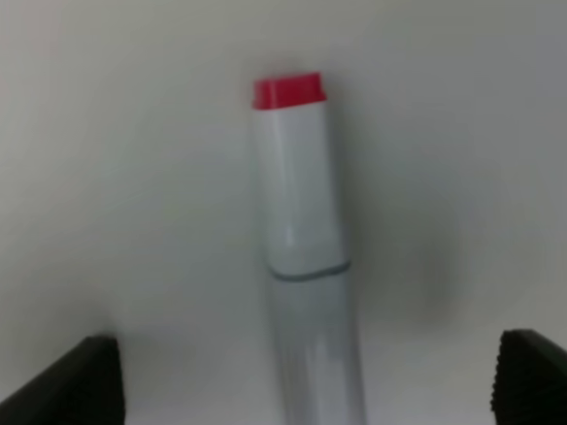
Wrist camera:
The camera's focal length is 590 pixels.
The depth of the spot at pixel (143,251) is 11.1 cm.
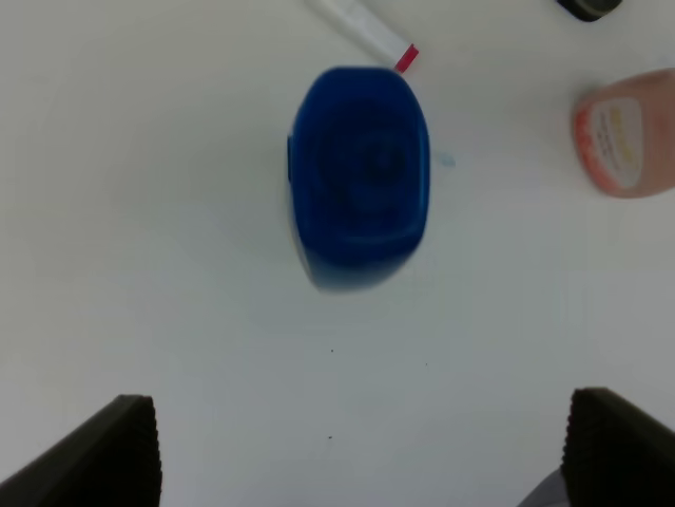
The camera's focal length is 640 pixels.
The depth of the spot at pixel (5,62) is 28.2 cm.
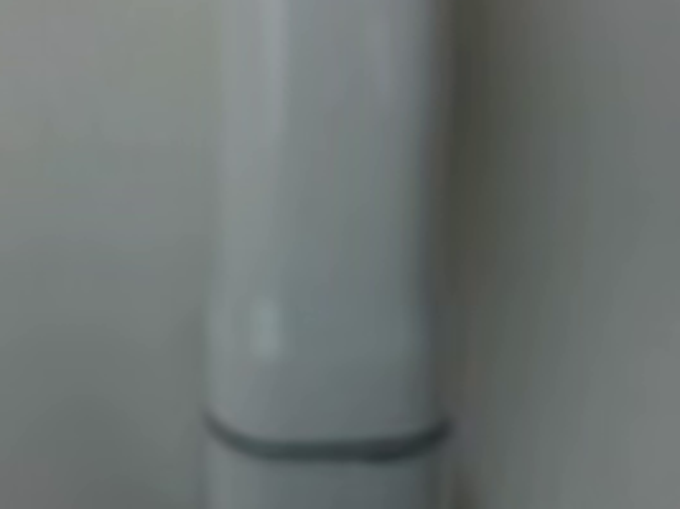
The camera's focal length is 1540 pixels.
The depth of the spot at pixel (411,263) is 9.3 cm.
